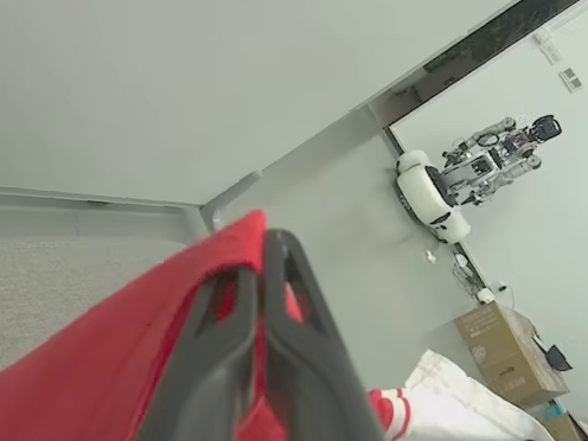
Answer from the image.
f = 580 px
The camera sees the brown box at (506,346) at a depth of 3.18 m.
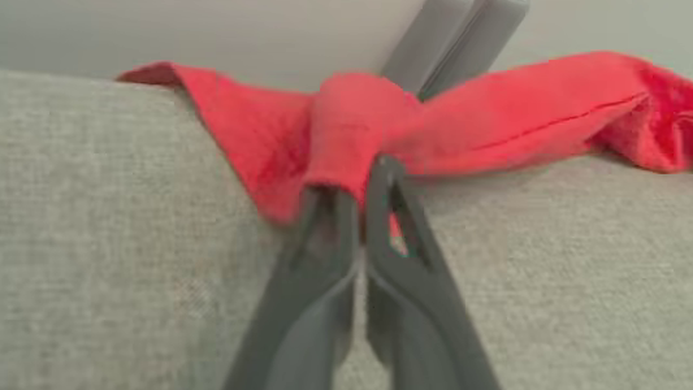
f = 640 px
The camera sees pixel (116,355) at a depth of 0.11 m.
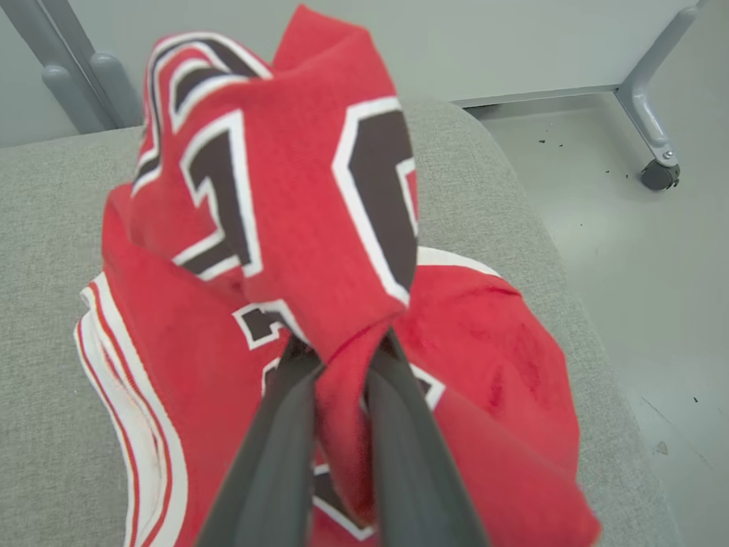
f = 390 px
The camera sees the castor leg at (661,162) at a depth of 0.80 m.
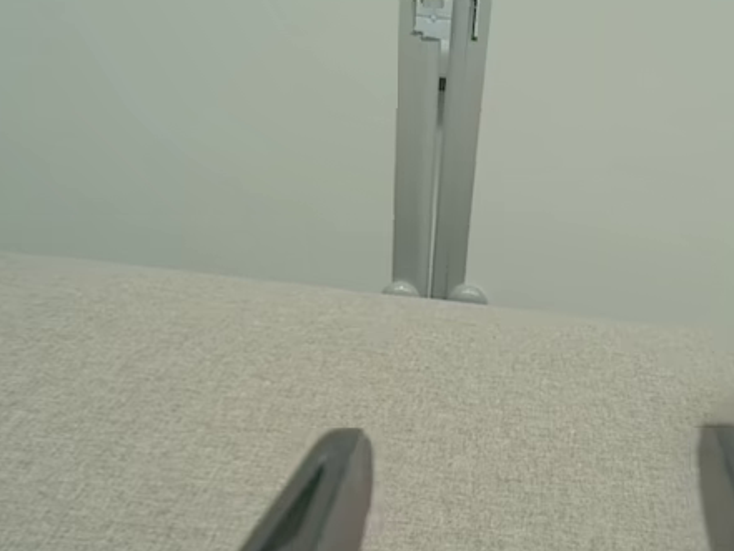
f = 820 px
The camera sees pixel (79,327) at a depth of 0.42 m.
